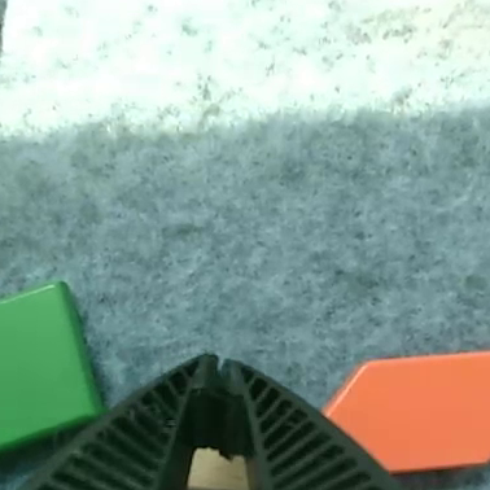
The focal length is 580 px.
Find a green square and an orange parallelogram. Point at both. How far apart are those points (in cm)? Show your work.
Green square: pixel (12, 371), depth: about 13.6 cm
Orange parallelogram: pixel (445, 405), depth: about 13.4 cm
Gap in the image plane: about 10.0 cm
Depth gap = 13.6 - 13.4 = 0.2 cm
Straight-line distance = sqrt(gap in the image plane^2 + depth gap^2) = sqrt(10.0^2 + 0.2^2) = 10.0 cm
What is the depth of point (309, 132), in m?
0.161
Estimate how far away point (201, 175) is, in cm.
15.8
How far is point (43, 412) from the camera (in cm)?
13.4
